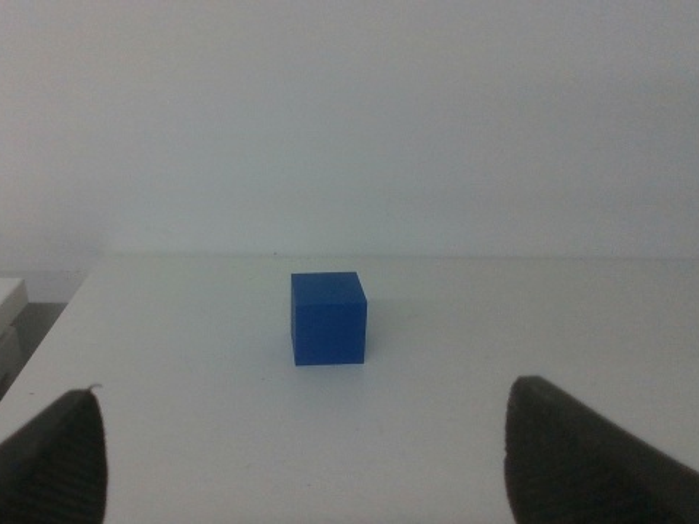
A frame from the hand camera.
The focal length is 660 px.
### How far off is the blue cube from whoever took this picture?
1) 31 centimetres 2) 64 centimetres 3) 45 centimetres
3

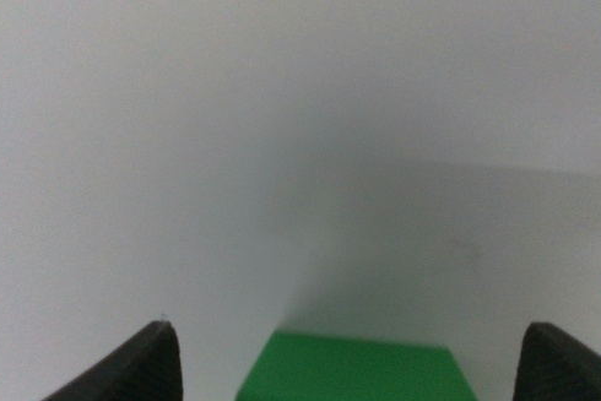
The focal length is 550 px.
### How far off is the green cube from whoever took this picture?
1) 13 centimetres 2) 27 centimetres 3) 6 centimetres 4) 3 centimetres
1

